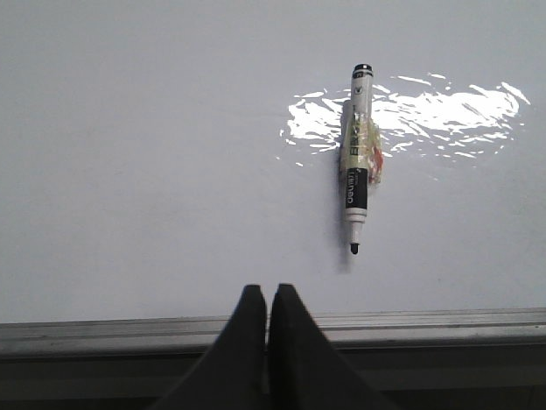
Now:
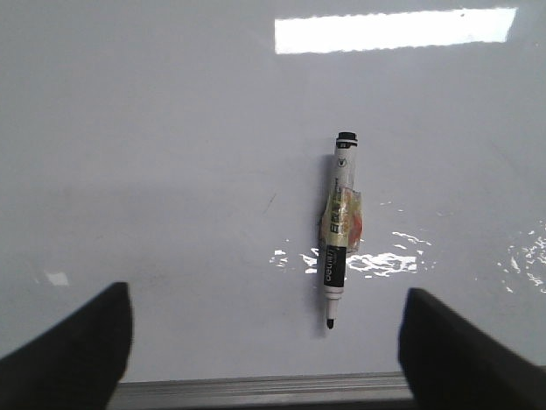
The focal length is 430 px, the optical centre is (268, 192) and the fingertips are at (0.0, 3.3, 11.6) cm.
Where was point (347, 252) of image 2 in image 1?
[368, 176]
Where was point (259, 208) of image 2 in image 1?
[276, 146]
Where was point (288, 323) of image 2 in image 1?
[309, 258]
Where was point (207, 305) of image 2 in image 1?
[224, 239]
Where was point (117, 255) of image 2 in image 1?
[134, 191]
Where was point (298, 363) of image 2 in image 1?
[322, 299]
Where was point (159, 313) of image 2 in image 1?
[174, 247]
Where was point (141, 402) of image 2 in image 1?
[148, 339]
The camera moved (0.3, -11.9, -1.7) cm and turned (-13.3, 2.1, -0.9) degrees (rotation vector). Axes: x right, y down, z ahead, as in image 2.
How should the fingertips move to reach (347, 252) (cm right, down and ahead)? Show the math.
Same point in image 1: (368, 176)
Lens distortion: small
With the camera's turn undone = (368, 176) rotated by (13.3, -2.1, 0.9) degrees = (356, 75)
Shift in y = 75 − 252 = -177 px
Pixels from centre = 75 − 192 = -117 px
Depth = (focal length × move down − pixels from centre × move ahead) ÷ shift = (430 × (-11.9) − (-117) × (-1.7)) ÷ (-177) = (-5117 − 198.9) ÷ (-177) = -5315.9 ÷ (-177) = 30.0 cm
Right of the camera = (x − centre x) × depth ÷ focal length = (347 − 268) × 30.0 ÷ 430 = 5.5 cm
Down from the camera = (y − centre y) × depth ÷ focal length = (252 − 192) × 30.0 ÷ 430 = 4.2 cm
Offset = (right, down, depth) − fingertips = (5.5, 4.2, 30.0) − (0.0, 3.3, 11.6) = (5.5, 0.9, 18.4) cm
If I closed now, would that point be between the fingertips? no
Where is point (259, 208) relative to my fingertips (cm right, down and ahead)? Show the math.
Same point in image 1: (276, 146)
Lens distortion: small
With the camera's turn undone = (276, 146) rotated by (13.3, -2.1, 0.9) degrees = (262, 41)
Shift in y = 41 − 208 = -167 px
Pixels from centre = 41 − 192 = -151 px
Depth = (focal length × move down − pixels from centre × move ahead) ÷ shift = (430 × (-11.9) − (-151) × (-1.7)) ÷ (-167) = (-5117 − 256.7) ÷ (-167) = -5373.7 ÷ (-167) = 32.2 cm
Right of the camera = (x − centre x) × depth ÷ focal length = (259 − 268) × 32.2 ÷ 430 = -0.7 cm
Down from the camera = (y − centre y) × depth ÷ focal length = (208 − 192) × 32.2 ÷ 430 = 1.2 cm
Offset = (right, down, depth) − fingertips = (-0.7, 1.2, 32.2) − (0.0, 3.3, 11.6) = (-0.7, -2.1, 20.6) cm
If I closed now, would that point be between the fingertips? no
